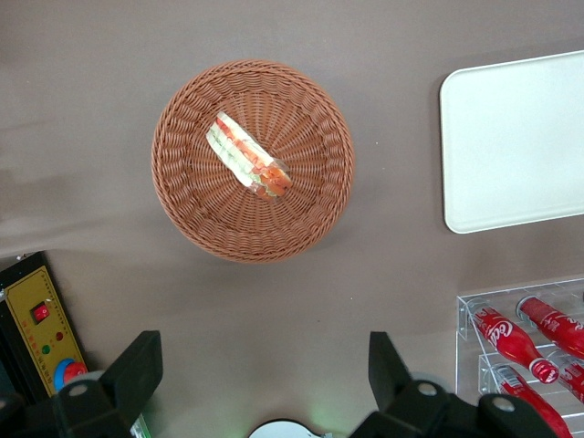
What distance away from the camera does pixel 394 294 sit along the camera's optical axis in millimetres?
640

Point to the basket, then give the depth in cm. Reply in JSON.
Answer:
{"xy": [310, 214], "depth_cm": 56.7}

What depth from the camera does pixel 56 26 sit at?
0.503m

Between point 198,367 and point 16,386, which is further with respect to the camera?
point 198,367

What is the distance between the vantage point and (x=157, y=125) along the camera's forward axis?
49.1 centimetres

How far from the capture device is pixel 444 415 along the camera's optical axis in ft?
0.315

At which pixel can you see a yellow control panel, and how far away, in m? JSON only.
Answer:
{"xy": [41, 324], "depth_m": 0.542}

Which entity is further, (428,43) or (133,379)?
(428,43)

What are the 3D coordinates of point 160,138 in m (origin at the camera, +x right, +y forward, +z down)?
(-0.189, 0.496, -0.120)

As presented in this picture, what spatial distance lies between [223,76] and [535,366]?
593 millimetres

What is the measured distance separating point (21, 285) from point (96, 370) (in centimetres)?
22.6

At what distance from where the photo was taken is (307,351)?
663mm

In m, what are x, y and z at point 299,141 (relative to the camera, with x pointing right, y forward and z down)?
(0.008, 0.550, -0.127)

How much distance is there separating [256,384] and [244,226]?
31.9 centimetres

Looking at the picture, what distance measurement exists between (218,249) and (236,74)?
0.254 m

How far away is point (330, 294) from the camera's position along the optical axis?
2.081 ft

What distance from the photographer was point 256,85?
1.685 feet

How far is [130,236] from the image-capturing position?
23.15 inches

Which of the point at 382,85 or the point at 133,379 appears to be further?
the point at 382,85
